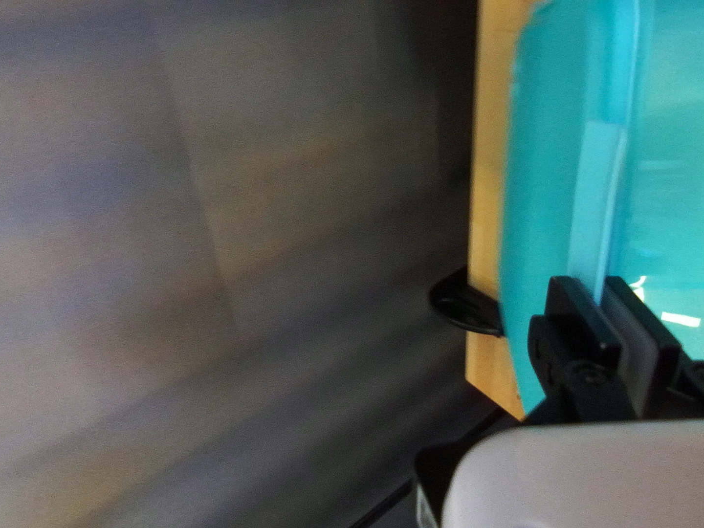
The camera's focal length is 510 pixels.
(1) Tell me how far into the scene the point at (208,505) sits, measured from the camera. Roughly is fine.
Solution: 788mm
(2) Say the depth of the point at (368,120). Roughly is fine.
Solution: 725mm
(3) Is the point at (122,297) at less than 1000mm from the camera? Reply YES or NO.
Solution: YES
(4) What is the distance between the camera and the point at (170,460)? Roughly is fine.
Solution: 725mm
